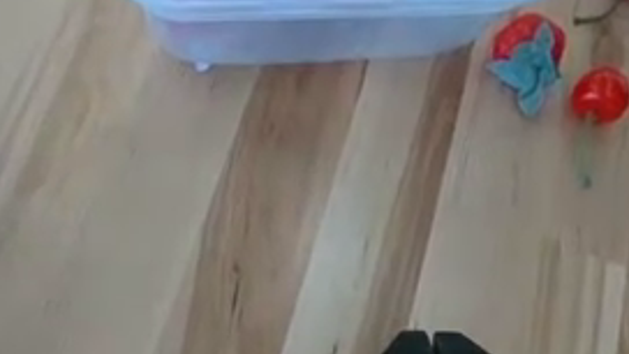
(1) Find the distance between the surface at column 216, row 278 and the camera.
(1) 5.1 inches
(2) 2.3 inches
(3) 1.1 inches
(4) 11.0 inches
Solution: (4)
(2) Find the distance between the surface at column 581, row 232 and the camera.
(1) 12.3 inches
(2) 6.9 inches
(3) 21.9 inches
Solution: (1)
(3) Find the distance between the surface at column 100, row 241 and the camera.
(1) 7.7 inches
(2) 5.4 inches
(3) 3.8 inches
(4) 11.0 inches
Solution: (4)
